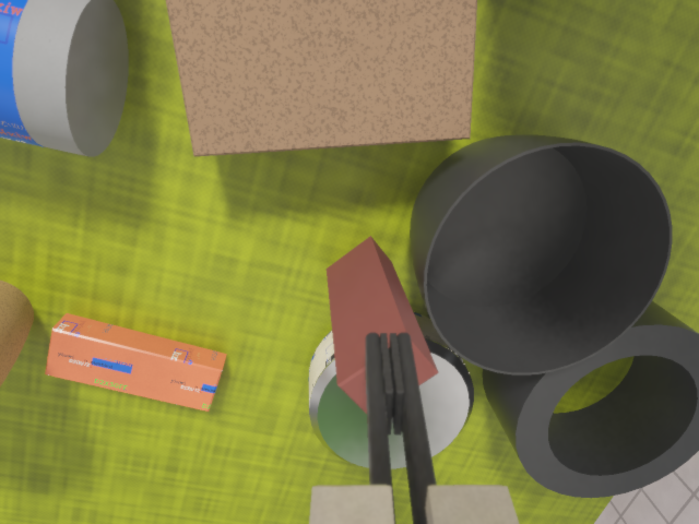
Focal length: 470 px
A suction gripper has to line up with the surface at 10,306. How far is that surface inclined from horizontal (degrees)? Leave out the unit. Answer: 77
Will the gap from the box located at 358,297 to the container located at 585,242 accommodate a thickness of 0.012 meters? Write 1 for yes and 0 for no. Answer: 0
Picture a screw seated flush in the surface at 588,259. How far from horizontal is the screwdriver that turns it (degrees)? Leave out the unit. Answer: 9
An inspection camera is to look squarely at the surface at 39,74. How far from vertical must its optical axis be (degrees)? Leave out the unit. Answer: 3
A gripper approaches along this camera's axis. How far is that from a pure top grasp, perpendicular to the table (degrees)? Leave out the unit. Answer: 24
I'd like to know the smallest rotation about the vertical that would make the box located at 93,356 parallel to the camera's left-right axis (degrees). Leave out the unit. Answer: 21
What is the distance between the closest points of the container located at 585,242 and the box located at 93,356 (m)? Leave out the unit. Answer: 0.109
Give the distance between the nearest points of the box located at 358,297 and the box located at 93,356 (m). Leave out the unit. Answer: 0.073
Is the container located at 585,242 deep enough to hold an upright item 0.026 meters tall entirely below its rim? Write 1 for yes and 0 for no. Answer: 1
